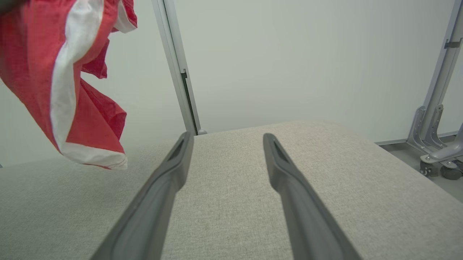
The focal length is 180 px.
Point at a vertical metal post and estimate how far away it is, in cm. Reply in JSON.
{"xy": [177, 72], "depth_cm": 65.1}
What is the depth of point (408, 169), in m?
0.263
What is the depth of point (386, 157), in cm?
29.7
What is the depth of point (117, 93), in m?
0.667
